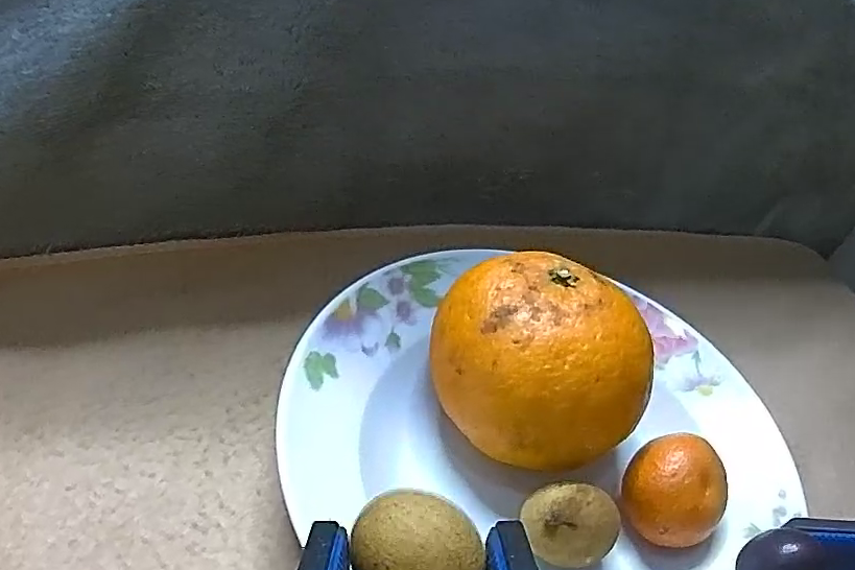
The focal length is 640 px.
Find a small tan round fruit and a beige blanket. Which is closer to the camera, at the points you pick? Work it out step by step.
Small tan round fruit: at (416, 550), depth ≈ 11.1 cm
Beige blanket: at (9, 475), depth ≈ 16.4 cm
Compare the depths: 11.1 < 16.4
Closer: small tan round fruit
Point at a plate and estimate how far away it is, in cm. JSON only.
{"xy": [363, 428], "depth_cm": 19.2}
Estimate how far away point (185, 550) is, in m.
0.167
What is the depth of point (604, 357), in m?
0.176
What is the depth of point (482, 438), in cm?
19.0
